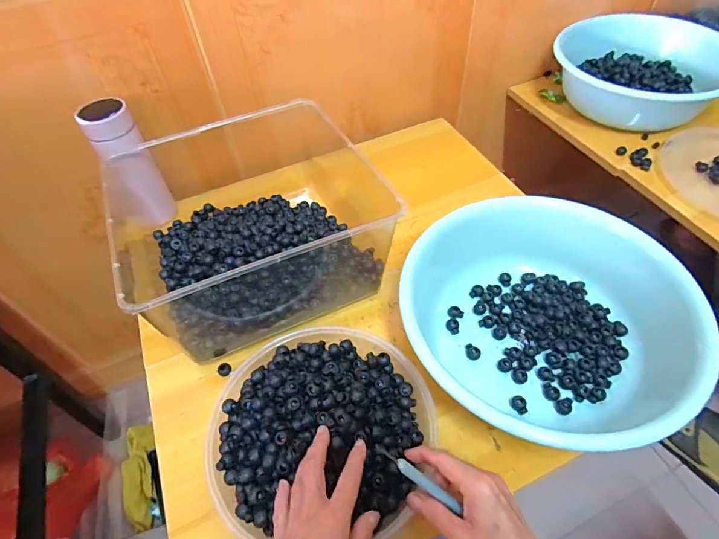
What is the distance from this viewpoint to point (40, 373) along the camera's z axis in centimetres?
76.0

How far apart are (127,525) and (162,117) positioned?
77.5 cm

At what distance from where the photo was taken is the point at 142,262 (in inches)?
25.81

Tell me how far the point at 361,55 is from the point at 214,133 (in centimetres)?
27.4

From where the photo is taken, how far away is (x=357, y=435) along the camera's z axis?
1.362ft

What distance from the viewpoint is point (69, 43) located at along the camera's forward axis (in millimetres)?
537

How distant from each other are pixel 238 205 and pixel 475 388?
0.45 m

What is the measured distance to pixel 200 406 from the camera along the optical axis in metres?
0.50

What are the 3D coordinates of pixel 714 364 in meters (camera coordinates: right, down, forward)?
(0.325, 0.087, 0.394)

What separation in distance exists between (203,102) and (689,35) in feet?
2.79

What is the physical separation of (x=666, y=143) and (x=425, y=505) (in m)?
0.70

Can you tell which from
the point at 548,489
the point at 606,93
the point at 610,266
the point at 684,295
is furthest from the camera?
the point at 548,489

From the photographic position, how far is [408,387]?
1.530 ft

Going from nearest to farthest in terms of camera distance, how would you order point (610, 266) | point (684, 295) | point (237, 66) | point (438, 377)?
point (438, 377)
point (684, 295)
point (610, 266)
point (237, 66)

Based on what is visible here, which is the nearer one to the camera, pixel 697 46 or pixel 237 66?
pixel 237 66

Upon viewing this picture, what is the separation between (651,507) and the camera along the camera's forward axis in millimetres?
827

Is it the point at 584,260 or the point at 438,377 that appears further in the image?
the point at 584,260

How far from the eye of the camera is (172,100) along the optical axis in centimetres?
63.8

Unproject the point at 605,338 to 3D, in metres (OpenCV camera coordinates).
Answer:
(0.291, 0.081, 0.510)

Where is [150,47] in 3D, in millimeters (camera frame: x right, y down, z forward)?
(-280, -298, 578)

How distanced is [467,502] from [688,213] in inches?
22.25

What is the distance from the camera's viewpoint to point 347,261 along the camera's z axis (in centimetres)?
57.3

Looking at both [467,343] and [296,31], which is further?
[296,31]
